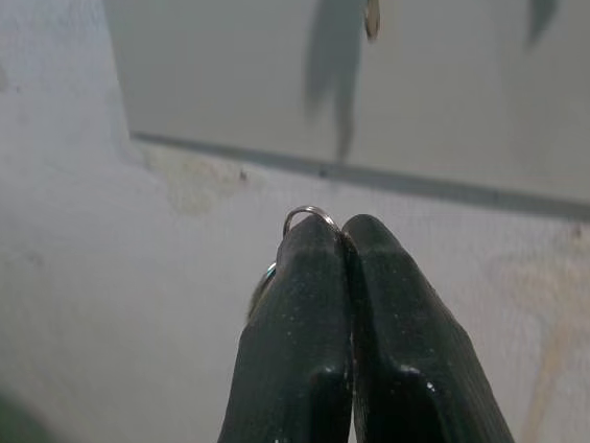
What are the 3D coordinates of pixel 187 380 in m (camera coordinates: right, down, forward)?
(-0.094, 0.139, 0.375)

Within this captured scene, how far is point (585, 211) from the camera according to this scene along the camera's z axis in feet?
0.50

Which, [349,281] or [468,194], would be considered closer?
[349,281]

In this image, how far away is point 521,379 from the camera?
20.1 cm

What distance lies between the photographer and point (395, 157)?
0.18 meters

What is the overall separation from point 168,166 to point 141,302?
148 mm

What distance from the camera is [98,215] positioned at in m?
0.33

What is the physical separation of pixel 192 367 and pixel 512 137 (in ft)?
1.00

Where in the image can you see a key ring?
[309,210]

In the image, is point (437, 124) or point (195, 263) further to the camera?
point (195, 263)

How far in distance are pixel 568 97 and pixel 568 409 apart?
0.14m

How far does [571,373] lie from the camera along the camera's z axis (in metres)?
0.19

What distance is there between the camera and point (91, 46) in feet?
0.83

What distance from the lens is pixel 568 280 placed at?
169 mm

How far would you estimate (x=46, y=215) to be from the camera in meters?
0.38

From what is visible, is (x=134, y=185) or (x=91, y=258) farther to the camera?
(x=91, y=258)

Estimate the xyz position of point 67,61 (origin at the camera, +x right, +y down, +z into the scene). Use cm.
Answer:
(-14.7, -10.4, 27.1)

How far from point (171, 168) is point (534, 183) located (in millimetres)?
199
